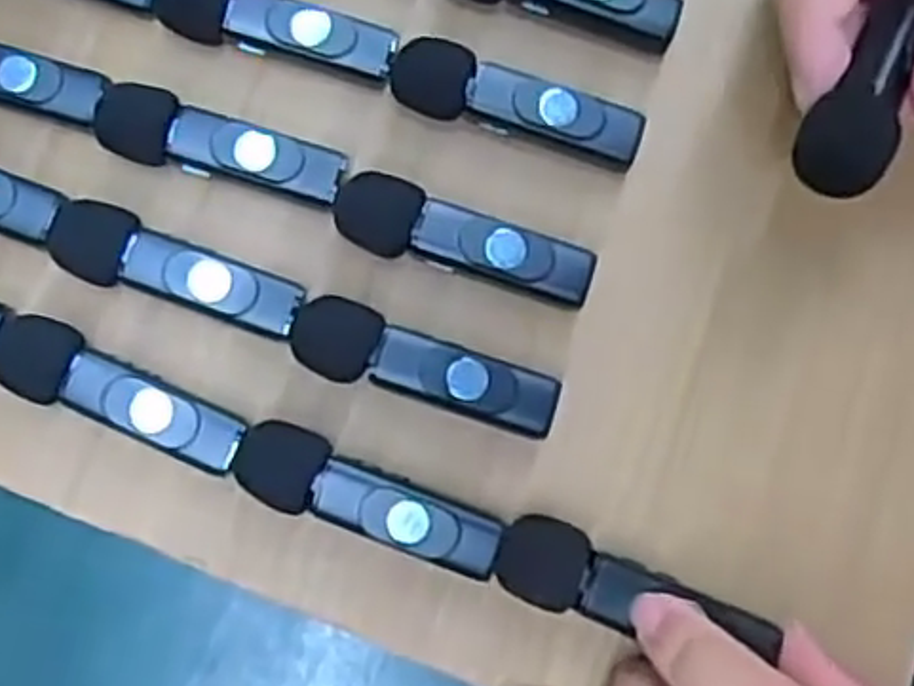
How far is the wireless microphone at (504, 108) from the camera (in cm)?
29.0
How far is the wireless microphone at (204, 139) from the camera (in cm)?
28.9
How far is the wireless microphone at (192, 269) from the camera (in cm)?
28.0
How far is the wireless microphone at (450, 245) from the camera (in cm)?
28.3
